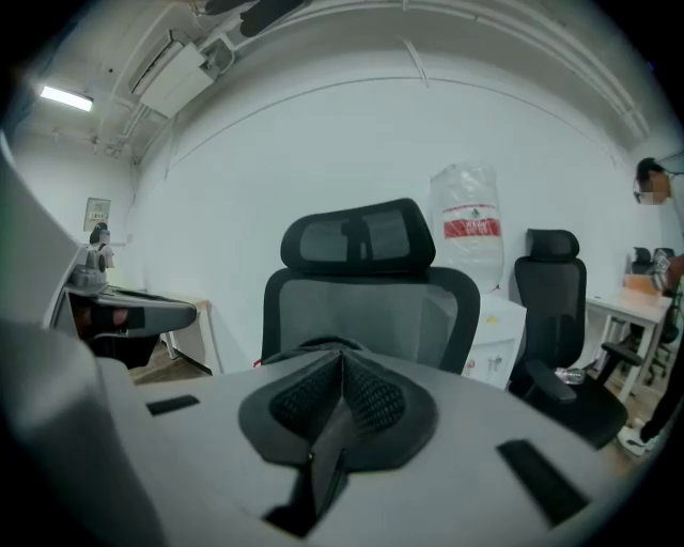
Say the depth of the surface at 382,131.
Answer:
24.7 inches
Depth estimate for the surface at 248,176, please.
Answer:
31.3 inches
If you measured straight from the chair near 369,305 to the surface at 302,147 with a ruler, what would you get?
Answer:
34.0 inches
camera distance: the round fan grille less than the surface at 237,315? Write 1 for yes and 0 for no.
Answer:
No round fan grille in view
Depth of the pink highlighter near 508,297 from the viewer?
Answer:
No pink highlighter in this image
